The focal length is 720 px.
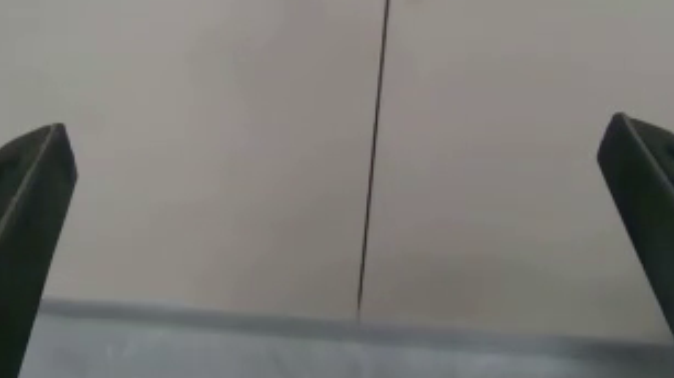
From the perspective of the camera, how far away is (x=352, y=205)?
2.104 ft

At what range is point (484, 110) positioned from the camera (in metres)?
0.561

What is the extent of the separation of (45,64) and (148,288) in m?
0.276

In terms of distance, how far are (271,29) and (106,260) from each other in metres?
0.324

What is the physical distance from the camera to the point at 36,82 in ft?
1.834

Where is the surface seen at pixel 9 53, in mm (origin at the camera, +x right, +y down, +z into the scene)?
(-255, -105, 540)

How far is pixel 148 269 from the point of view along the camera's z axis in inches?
28.07

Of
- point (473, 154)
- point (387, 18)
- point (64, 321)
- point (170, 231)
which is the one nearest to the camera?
point (387, 18)

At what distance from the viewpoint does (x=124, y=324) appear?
85.0 centimetres

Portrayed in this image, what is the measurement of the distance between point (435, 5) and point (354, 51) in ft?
0.223

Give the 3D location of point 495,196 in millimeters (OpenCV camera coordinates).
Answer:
(133, 6, 626)

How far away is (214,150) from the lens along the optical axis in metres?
0.601

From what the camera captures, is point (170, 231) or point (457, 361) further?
point (457, 361)

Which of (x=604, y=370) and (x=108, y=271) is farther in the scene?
(x=604, y=370)

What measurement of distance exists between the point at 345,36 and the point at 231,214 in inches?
8.52

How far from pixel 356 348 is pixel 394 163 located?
0.323m

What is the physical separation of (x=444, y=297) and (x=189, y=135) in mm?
305

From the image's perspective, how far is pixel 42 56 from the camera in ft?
1.772

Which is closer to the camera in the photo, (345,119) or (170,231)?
(345,119)

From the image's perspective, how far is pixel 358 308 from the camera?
0.748 metres

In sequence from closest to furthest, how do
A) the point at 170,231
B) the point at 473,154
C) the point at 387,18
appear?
the point at 387,18 → the point at 473,154 → the point at 170,231

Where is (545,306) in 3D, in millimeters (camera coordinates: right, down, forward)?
(203, 115, 725)

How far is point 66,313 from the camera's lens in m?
0.845
